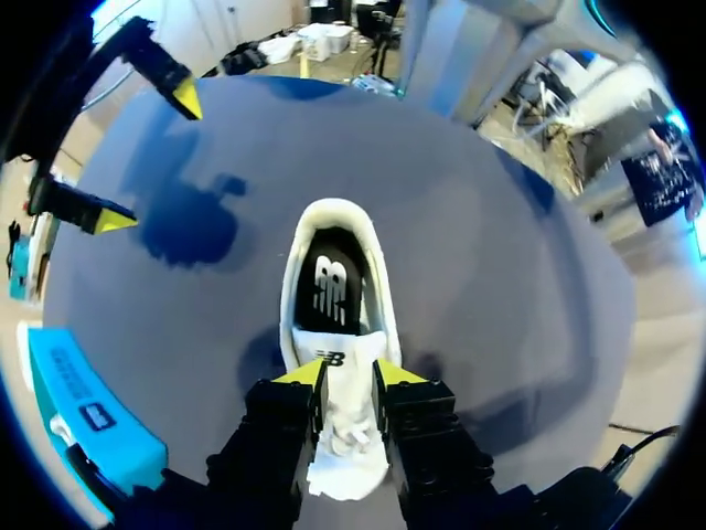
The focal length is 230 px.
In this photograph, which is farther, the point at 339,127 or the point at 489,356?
the point at 339,127

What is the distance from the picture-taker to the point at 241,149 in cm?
27.1

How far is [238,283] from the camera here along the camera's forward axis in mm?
238

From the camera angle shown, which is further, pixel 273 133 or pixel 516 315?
pixel 273 133

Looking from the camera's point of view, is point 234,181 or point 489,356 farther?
point 234,181

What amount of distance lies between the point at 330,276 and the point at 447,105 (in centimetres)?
63.6

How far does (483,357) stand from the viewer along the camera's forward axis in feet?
0.777

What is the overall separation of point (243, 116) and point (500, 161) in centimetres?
42.3

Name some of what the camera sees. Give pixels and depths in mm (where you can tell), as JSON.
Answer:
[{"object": "white shoe", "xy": [381, 288]}, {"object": "insole", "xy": [332, 271], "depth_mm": 199}]

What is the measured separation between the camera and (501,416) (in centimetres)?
22.1

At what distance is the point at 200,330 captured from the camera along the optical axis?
22.5 centimetres

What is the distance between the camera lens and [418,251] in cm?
25.6

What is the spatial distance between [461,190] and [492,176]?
76 mm

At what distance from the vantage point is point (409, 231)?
0.853 ft

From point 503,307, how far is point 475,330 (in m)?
0.053

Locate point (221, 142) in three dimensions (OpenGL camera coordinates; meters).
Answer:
(-0.196, 0.191, -0.273)

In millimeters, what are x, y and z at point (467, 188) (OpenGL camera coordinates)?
(159, 112, -278)

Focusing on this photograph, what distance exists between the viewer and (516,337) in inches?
9.58
